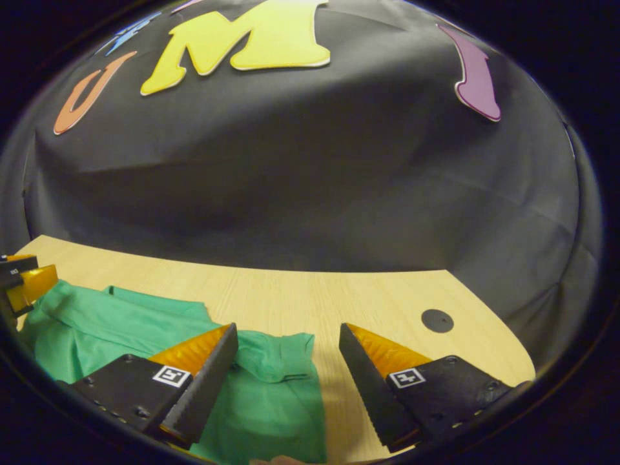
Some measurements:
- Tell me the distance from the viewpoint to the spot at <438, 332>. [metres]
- Looks like 0.202 m.
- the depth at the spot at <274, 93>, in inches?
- Looks like 8.6 in.
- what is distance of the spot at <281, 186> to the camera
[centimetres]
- 28.9 cm, roughly.
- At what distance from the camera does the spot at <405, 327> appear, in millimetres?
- Estimated at 218 mm.
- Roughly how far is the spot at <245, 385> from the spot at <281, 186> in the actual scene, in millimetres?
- Estimated: 279 mm.
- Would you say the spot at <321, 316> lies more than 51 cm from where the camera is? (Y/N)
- N
